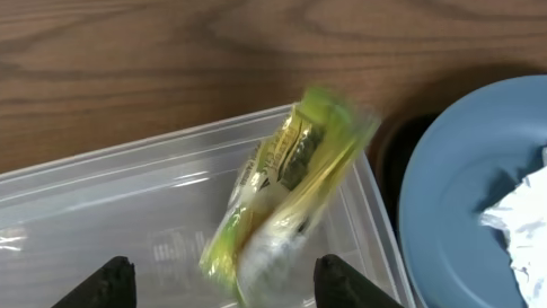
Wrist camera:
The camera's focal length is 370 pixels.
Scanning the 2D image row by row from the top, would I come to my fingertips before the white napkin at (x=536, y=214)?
no

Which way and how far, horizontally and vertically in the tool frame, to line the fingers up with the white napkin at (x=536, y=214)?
right by 21.3 cm, down by 7.7 cm

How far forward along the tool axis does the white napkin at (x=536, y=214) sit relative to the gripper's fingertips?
13.0 cm

